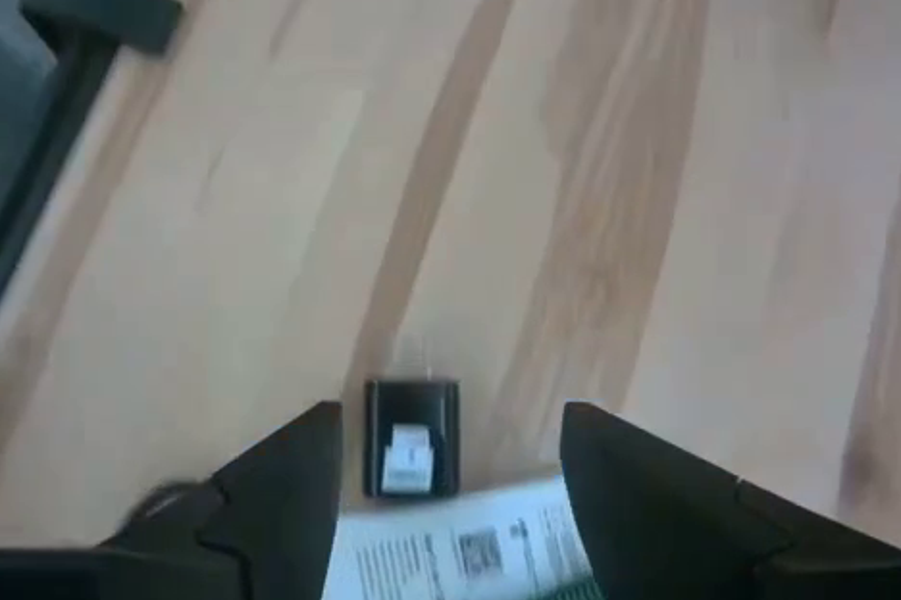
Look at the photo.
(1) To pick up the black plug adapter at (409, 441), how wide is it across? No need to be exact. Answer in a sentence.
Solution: The black plug adapter at (409, 441) has a width of 30mm.
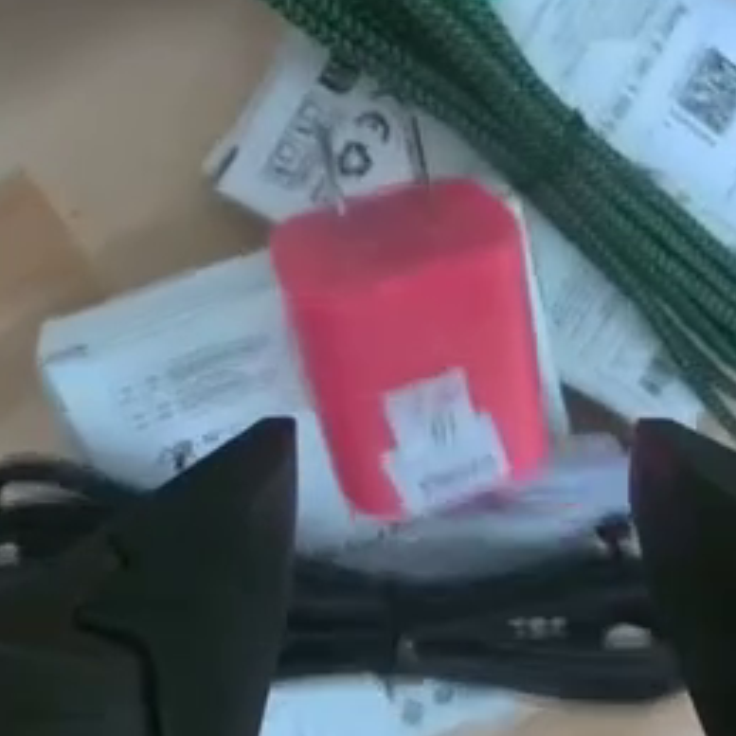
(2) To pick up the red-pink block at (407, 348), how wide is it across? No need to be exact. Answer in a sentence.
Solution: The red-pink block at (407, 348) has a width of 33mm.
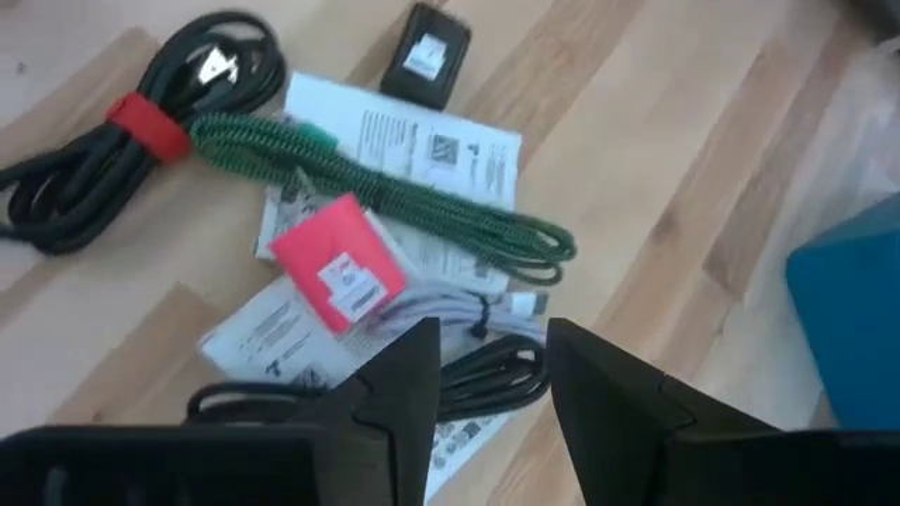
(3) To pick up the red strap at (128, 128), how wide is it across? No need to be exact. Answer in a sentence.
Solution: The red strap at (128, 128) has a width of 15mm.
